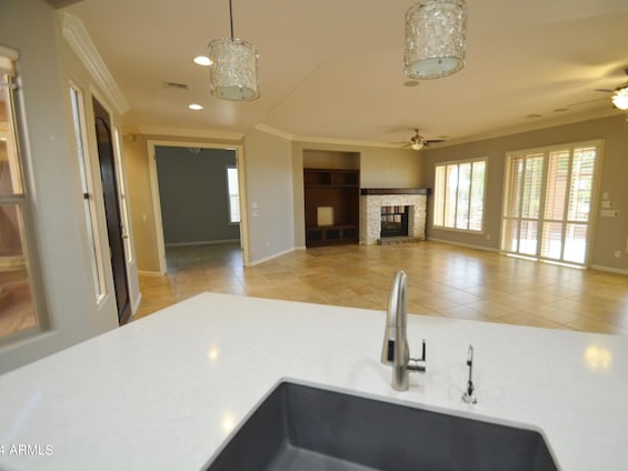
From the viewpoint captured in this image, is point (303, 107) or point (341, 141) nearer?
point (303, 107)

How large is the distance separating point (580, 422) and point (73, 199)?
2.62 m

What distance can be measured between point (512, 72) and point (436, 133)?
11.7ft

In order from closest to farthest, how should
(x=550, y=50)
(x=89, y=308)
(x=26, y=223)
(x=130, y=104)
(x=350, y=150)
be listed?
1. (x=26, y=223)
2. (x=89, y=308)
3. (x=550, y=50)
4. (x=130, y=104)
5. (x=350, y=150)

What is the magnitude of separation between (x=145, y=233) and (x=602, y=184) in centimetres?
786

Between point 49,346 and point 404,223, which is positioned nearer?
point 49,346

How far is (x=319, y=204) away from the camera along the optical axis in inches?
319

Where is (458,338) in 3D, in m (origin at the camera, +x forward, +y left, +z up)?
(1.08, -0.54, -0.38)

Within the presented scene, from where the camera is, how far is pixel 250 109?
404 cm

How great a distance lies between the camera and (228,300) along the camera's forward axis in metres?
1.59

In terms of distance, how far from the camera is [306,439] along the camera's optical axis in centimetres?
91

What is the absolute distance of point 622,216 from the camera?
176 inches

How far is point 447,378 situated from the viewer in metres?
0.85

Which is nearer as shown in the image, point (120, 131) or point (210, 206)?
point (120, 131)

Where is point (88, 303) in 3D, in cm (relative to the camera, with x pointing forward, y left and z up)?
(210, 152, -46)

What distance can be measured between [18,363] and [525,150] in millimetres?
7638

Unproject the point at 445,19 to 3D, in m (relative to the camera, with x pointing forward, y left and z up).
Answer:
(0.98, -0.45, 0.74)

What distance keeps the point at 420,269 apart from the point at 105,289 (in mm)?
4629

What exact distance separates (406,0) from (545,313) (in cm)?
348

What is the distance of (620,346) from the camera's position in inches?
38.0

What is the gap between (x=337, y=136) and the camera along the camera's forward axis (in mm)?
7213

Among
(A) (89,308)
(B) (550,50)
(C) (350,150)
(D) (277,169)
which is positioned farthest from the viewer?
(C) (350,150)

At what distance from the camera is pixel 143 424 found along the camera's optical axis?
0.73 meters
